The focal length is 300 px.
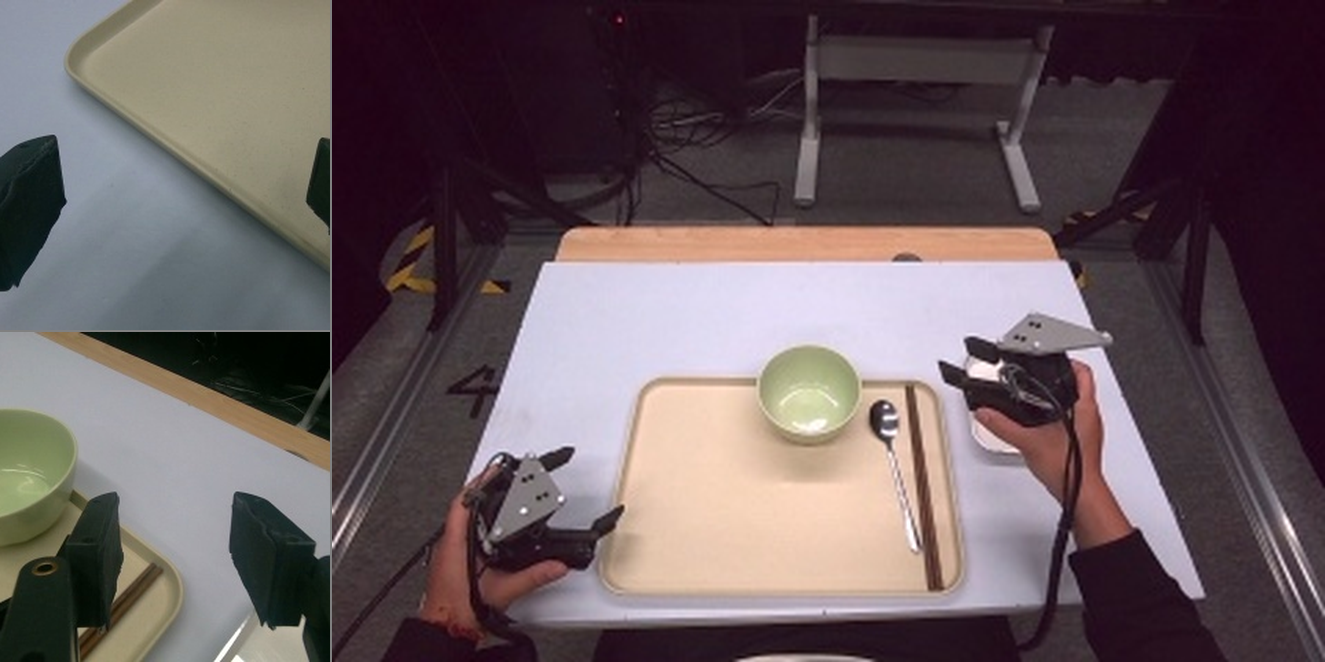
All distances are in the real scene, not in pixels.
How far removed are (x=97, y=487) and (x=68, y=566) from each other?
0.737 ft

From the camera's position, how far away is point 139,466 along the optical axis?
316 mm

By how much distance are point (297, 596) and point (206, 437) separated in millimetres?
307

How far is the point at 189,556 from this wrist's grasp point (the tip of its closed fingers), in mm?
144

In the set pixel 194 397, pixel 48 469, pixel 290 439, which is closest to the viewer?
pixel 48 469

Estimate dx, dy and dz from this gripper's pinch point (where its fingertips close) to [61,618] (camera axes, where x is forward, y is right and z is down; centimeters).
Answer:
(-6.0, -2.2, 1.4)

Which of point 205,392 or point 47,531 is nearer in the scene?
point 47,531

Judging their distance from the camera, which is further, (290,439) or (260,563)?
(290,439)

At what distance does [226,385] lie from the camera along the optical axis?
5.992 feet

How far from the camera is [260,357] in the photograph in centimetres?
167.3

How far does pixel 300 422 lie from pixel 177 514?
5.078ft

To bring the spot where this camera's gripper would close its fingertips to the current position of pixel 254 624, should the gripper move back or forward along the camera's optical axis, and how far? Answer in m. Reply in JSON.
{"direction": "forward", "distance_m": 0.107}

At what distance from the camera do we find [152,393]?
42.0 cm

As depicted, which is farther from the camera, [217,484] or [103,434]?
[103,434]

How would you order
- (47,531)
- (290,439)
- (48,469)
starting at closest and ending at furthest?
1. (47,531)
2. (48,469)
3. (290,439)

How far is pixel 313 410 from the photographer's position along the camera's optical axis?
152.4 cm

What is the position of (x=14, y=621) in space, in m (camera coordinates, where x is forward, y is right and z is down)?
(0.052, -0.027, 0.022)

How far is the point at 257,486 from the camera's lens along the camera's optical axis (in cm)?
31.9

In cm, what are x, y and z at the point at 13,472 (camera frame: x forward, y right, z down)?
(28.1, -14.7, -2.3)

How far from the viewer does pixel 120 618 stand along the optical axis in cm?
20.5

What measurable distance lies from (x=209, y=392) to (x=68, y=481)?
13.58 inches

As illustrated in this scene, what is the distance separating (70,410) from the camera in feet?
1.203

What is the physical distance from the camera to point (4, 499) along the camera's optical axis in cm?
25.9

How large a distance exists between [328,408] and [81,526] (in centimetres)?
206.6

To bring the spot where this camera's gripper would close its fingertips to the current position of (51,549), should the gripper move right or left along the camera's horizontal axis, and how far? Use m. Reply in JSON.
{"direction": "left", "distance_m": 0.094}

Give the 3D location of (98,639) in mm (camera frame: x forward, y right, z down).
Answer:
(191, -43, 92)

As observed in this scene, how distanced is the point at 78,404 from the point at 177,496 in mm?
190
